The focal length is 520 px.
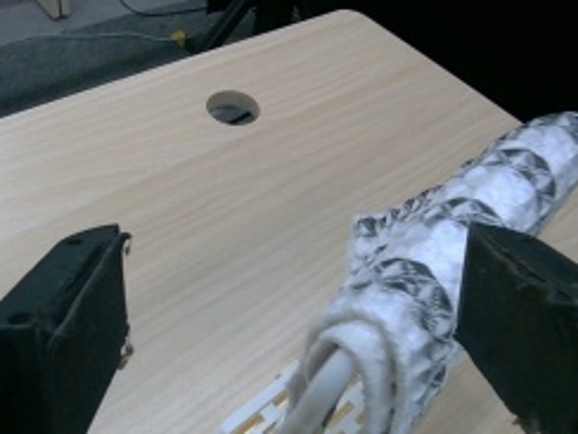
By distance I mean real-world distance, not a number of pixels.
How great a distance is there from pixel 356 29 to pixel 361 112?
152 mm

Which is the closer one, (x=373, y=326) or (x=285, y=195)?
(x=373, y=326)

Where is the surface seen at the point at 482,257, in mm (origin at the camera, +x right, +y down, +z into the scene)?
(33, 7, 92)

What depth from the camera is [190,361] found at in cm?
30.9

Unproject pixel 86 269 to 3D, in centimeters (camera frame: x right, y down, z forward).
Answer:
(-3.2, 0.8, 7.8)

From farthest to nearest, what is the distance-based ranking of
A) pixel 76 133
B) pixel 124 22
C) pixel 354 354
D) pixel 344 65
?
pixel 124 22 > pixel 344 65 > pixel 76 133 > pixel 354 354

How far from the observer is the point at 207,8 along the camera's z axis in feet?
4.955

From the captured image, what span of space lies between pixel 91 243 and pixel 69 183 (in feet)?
1.060

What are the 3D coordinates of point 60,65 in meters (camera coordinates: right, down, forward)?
(-0.654, -0.434, 1.425)

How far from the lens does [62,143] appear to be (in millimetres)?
401

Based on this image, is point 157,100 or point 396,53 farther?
point 396,53

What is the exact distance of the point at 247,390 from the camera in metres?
0.306

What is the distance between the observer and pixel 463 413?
32.6 centimetres

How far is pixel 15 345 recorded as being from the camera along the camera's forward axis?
0.061 metres

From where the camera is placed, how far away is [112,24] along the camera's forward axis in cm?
159.1

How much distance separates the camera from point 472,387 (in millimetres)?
339

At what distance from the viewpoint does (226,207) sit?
393 mm

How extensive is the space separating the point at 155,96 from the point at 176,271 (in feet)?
0.624

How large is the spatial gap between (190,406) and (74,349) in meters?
0.241

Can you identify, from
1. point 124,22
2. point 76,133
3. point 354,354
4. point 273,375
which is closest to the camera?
point 354,354

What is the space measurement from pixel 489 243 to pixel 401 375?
1.95 inches

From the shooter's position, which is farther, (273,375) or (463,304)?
(273,375)

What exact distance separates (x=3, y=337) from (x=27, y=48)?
163.7cm
